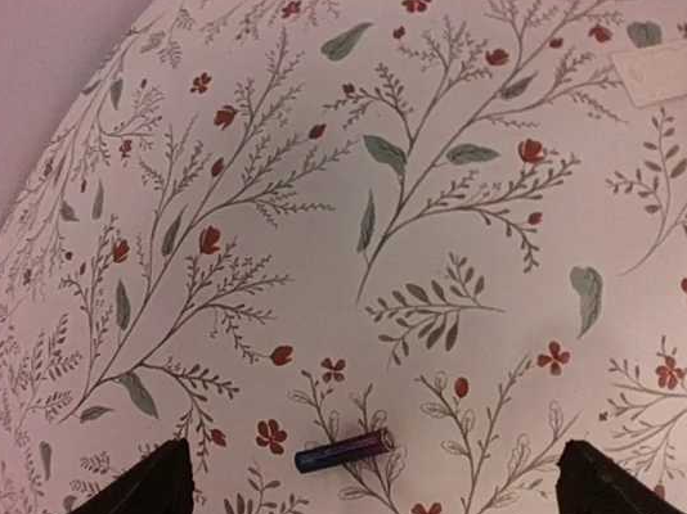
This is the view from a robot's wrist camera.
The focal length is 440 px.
(1) Left or right: which way must the jaws travel to line up with the white strip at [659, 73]? Answer in JSON.
Solution: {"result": "right"}
(2) Is the white strip higher or lower than the gripper's aim point in the wrist camera, and by what distance (m)? No need to be exact. Answer in JSON. Positive means down.
Solution: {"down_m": -0.09}
(3) If the hand keeps moving straight where it points, how far until the fingertips are level with the white strip (m)? No need to be exact. Answer in JSON.
Solution: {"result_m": 0.12}
